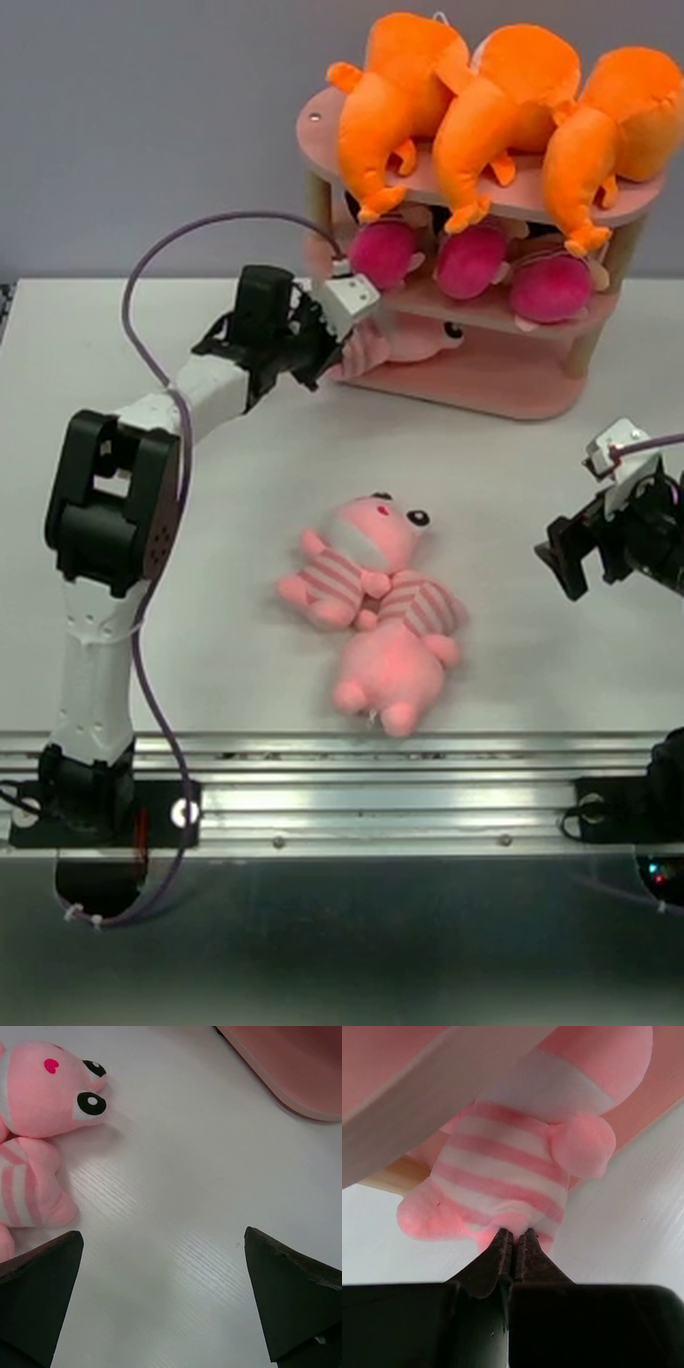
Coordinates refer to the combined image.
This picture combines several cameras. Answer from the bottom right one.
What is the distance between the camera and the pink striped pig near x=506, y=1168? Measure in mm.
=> 145 mm.
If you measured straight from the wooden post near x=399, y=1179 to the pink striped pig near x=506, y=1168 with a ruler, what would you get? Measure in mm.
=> 87 mm.
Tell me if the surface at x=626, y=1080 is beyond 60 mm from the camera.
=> Yes.
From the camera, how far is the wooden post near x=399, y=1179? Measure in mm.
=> 192 mm.
